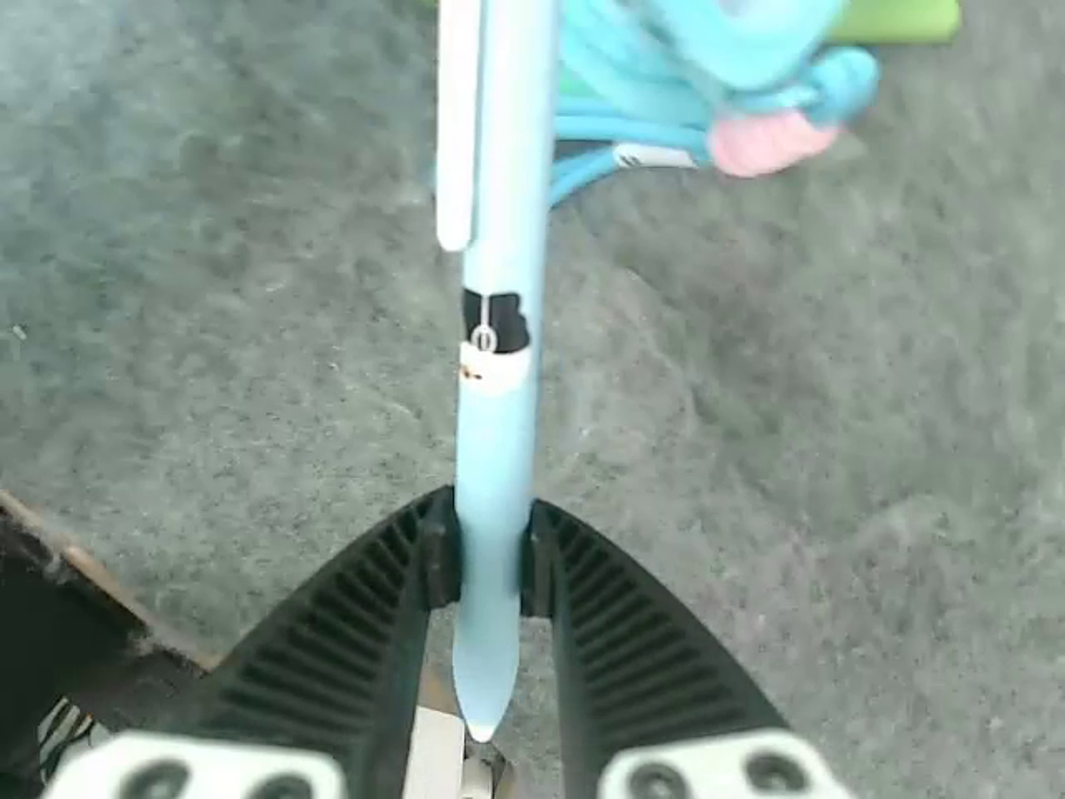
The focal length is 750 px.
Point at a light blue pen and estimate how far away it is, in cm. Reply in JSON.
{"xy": [520, 29], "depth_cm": 9.6}
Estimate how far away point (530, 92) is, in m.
0.099
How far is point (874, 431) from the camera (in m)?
0.255
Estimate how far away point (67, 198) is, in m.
0.224
